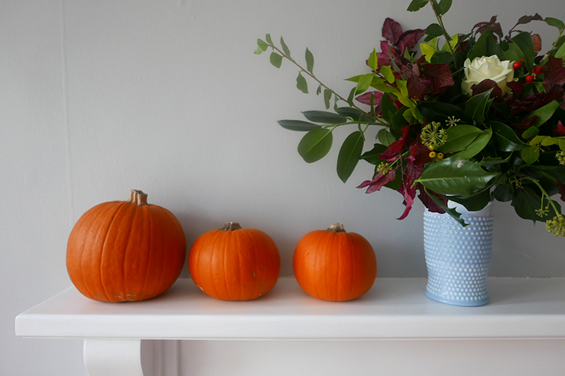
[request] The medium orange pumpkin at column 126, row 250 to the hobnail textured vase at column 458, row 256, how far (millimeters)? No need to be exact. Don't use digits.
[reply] Four hundred fifty-four millimetres
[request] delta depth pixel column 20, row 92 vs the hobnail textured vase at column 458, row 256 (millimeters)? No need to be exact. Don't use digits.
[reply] One hundred thirty-one millimetres
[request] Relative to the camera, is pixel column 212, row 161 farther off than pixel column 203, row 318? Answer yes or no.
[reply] Yes
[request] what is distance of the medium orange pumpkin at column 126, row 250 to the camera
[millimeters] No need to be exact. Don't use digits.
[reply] Five hundred fifty-four millimetres
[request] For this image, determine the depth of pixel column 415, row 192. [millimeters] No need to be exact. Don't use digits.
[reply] Four hundred ninety-eight millimetres
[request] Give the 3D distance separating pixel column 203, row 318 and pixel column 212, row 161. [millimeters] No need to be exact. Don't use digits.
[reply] Two hundred sixty-nine millimetres
